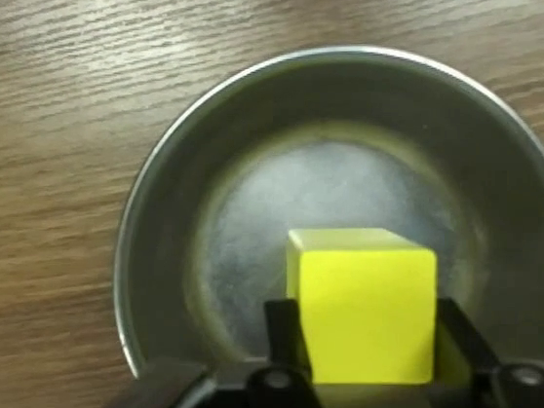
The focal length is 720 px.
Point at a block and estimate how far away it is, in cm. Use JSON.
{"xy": [361, 273], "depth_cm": 15.7}
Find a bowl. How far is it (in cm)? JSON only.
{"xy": [347, 136], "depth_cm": 22.5}
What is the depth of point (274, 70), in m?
0.18
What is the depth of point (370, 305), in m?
0.16
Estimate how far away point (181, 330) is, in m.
0.23
